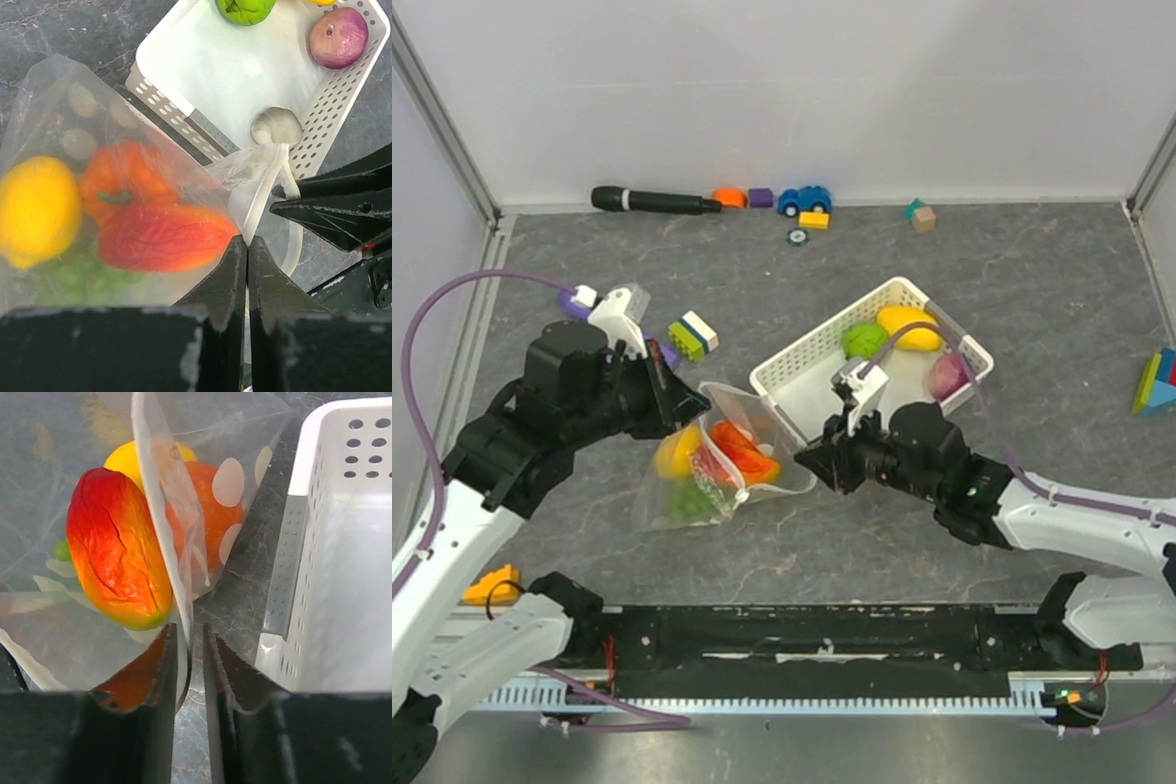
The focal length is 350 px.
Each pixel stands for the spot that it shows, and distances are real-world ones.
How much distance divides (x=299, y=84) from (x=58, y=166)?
321mm

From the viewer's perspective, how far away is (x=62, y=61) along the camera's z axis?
0.350 metres

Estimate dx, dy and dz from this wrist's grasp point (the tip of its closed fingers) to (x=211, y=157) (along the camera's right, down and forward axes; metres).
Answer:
(-0.004, -0.060, 0.233)

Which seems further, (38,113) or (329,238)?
(38,113)

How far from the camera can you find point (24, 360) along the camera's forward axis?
33 millimetres

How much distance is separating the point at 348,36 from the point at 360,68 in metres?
0.041

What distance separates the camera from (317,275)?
0.468m

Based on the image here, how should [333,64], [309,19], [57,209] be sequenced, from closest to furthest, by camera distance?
1. [57,209]
2. [333,64]
3. [309,19]

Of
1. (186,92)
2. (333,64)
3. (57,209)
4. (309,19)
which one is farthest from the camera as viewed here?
(309,19)

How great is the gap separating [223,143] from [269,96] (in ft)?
0.523

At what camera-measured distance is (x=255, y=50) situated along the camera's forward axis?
434 mm

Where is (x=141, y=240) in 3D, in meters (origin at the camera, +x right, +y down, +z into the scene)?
(-0.038, 0.032, 0.264)

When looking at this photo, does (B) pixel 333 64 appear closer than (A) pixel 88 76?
No

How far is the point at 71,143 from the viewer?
13.16 inches

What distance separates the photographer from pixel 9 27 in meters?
0.335

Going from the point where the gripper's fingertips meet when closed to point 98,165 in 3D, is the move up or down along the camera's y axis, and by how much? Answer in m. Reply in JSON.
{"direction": "up", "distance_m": 0.045}

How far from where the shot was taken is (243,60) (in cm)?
42.6

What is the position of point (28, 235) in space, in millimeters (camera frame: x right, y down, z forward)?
(-121, 29, 280)

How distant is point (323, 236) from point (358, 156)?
0.273 metres

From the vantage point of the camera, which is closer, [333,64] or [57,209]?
[57,209]

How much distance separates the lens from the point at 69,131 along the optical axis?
1.110ft

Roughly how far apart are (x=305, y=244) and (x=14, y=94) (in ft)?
1.193

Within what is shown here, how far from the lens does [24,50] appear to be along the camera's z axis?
0.338 m

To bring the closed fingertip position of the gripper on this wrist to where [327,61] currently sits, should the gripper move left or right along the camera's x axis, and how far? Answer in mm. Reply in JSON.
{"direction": "right", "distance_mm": 147}

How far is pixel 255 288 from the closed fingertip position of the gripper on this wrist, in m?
0.059

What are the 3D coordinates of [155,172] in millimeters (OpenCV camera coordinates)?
(-30, -18, 284)

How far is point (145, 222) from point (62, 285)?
0.342ft
